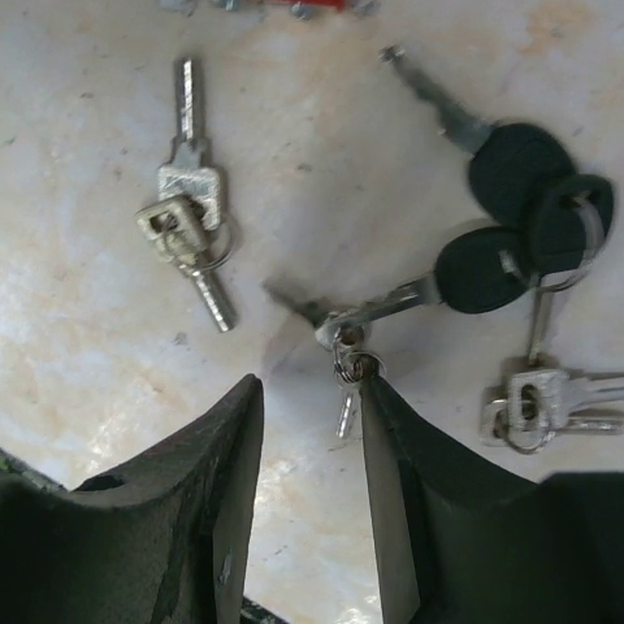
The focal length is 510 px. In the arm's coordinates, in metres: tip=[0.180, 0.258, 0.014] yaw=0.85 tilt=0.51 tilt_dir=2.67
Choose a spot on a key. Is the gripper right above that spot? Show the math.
Key: at (516, 156)
Spot straight below the gripper: (317, 376)
Gap right in the image ~ 0.047 m
Gap up in the image ~ 0.065 m
Image right, in the arm's axes = (cos(yaw), sin(yaw)) = (cos(0.85), sin(0.85)) = (0.660, 0.751)
Image up, in the arm's axes = (-sin(yaw), cos(yaw)) = (-0.751, 0.660)
Move = gap right * image right + gap up * image up = 0.047 * (0.660, 0.751) + 0.065 * (-0.751, 0.660) = (-0.018, 0.078) m
Goal = tip + move = (0.180, 0.258) + (-0.018, 0.078) = (0.162, 0.336) m
Distance to move = sqrt((-0.018)**2 + 0.078**2) = 0.080 m
Lined up (within 0.02 m)? 0.080 >= 0.02, so no
